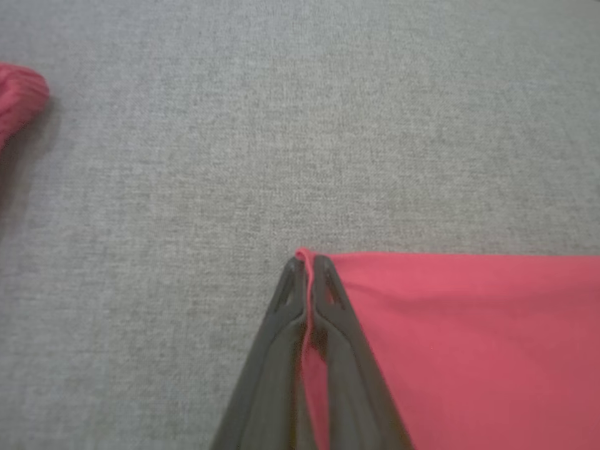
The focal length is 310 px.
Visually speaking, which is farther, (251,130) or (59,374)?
(251,130)

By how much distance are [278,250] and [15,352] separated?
0.273ft

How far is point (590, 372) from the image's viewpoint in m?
0.089

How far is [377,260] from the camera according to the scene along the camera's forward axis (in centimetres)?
10.1

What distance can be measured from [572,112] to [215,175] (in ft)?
0.526

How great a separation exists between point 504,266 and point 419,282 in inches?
1.27

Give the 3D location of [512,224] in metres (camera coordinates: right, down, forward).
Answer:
(0.079, 0.000, 0.109)

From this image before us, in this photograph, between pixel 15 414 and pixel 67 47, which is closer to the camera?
pixel 15 414

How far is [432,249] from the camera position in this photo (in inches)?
4.10

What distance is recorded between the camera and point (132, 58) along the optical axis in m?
0.131

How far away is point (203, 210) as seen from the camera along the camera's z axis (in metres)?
0.105

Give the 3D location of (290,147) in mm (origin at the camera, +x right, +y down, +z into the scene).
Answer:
(-3, -29, 117)

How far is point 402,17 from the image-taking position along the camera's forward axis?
0.510 feet

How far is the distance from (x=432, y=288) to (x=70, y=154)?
0.444 ft

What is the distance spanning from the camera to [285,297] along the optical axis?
0.279ft

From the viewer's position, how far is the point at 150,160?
4.41 inches

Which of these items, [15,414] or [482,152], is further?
[482,152]

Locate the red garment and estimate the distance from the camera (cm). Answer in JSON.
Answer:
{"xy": [502, 338], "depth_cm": 9.2}
